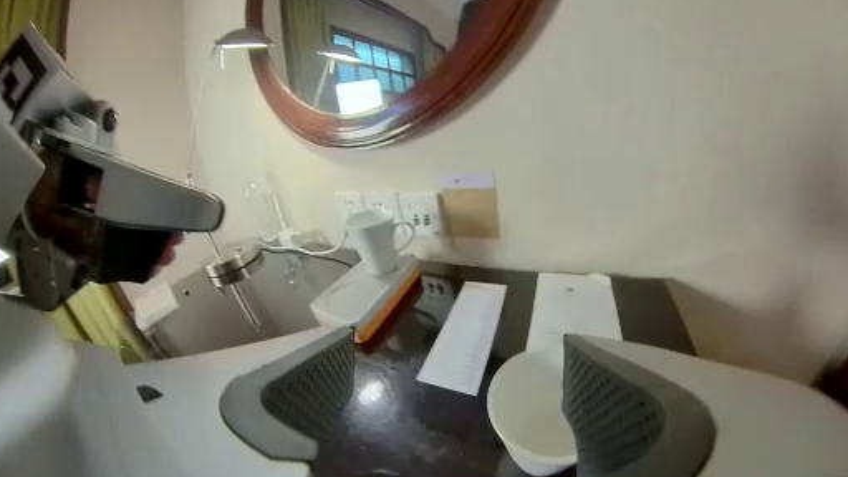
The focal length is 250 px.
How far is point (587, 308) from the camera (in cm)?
31.5
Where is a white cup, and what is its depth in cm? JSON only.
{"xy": [370, 229], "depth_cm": 36.1}
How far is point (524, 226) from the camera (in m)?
0.415
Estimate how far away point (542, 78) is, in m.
0.329
